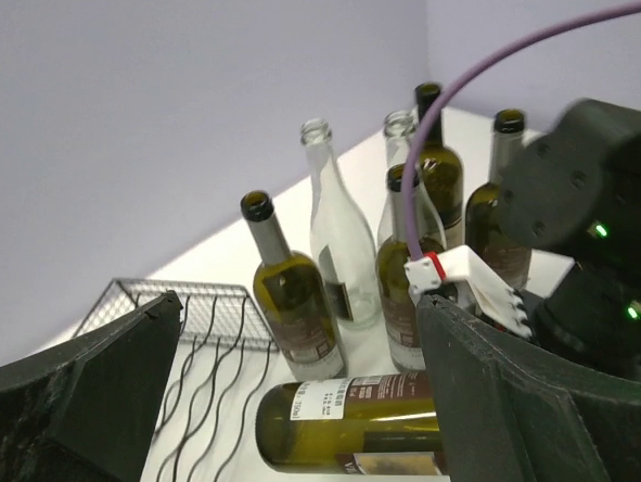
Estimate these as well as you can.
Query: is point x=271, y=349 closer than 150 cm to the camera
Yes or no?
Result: Yes
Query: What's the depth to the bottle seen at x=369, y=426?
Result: 30.9 cm
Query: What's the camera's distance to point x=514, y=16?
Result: 80.0 cm
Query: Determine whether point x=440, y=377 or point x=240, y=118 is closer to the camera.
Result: Point x=440, y=377
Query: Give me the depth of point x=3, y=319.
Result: 66.0 cm
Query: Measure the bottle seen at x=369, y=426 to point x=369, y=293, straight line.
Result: 26.3 cm
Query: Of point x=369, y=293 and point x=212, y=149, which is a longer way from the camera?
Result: Point x=212, y=149
